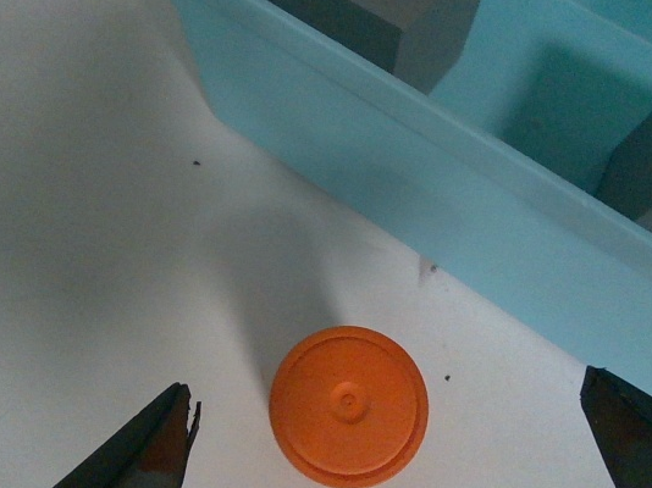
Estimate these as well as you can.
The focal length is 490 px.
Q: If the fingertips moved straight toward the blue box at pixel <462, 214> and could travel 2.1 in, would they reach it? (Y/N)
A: N
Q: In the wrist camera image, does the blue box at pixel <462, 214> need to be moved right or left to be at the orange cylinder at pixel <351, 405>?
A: Left
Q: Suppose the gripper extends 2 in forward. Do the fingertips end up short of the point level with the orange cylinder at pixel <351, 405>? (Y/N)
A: N
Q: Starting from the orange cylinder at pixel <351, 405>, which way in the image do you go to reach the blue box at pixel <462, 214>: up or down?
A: Up
